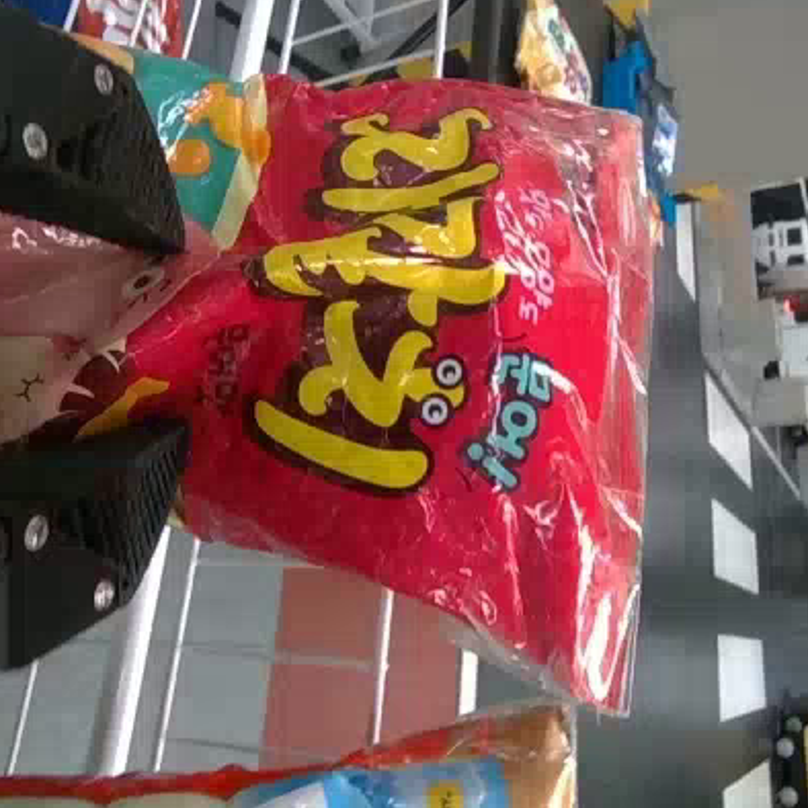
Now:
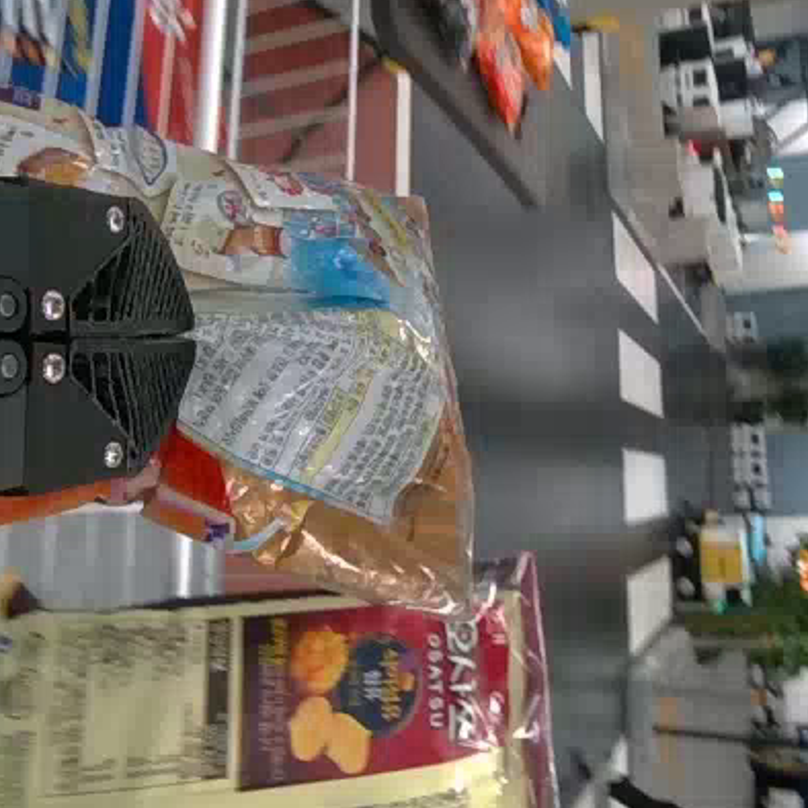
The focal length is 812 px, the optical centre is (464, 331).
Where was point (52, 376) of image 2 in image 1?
moved
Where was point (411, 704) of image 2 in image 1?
out of view
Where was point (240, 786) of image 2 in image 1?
out of view
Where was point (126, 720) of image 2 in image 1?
out of view
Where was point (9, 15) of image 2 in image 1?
out of view
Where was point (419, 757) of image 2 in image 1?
out of view
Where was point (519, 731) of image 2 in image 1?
out of view
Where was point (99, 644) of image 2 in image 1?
out of view
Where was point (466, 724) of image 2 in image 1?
out of view
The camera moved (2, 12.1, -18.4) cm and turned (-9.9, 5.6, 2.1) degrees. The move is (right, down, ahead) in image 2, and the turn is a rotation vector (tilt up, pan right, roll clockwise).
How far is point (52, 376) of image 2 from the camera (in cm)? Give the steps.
Match in image 1: it moved, so can't triangulate
Estimated depth ≈ 12.8 cm
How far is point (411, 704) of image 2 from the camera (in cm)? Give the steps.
Match in image 1: out of view, so can't triangulate
Estimated depth ≈ 32.8 cm
